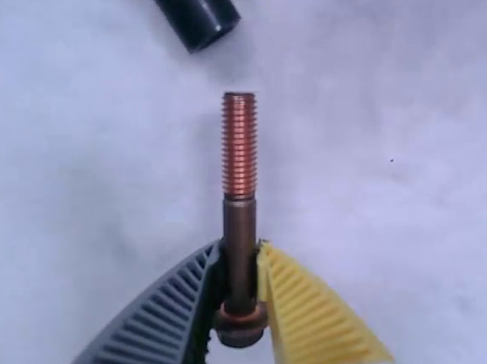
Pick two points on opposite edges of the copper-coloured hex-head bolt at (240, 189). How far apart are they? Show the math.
Actual size ≈ 7.8 cm
Edge pixels: (240, 93), (240, 346)
Size in the image = 346 − 93 = 253 px
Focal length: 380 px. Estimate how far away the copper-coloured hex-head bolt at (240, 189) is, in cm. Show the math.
Depth = focal length × actual size / size in the image = 380 × 7.8 / 253 = 11.7 cm
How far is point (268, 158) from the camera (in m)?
0.128
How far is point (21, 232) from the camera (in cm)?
14.8
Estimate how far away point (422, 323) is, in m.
0.148
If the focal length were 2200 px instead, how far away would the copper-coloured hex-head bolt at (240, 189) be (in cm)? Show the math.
Depth = focal length × actual size / size in the image = 2200 × 7.8 / 253 = 67.8 cm
